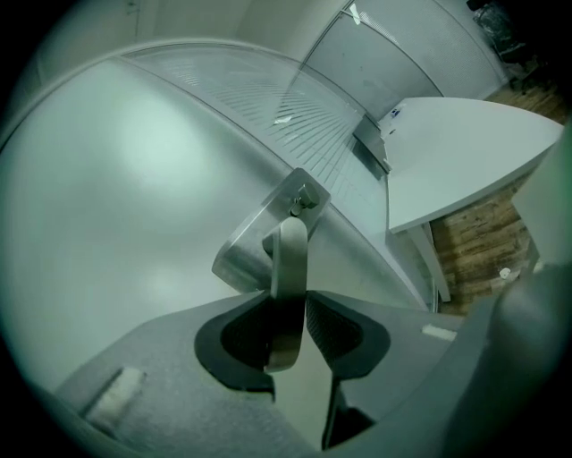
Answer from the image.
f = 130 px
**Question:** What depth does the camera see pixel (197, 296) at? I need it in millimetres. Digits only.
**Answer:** 130

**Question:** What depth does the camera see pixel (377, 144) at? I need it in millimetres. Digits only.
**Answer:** 575

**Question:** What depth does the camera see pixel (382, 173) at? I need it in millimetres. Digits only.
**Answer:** 563

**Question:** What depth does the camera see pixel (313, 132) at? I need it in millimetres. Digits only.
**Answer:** 388

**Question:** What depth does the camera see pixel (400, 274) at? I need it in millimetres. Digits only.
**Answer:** 307

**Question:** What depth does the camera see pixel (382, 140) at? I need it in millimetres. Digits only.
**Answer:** 748

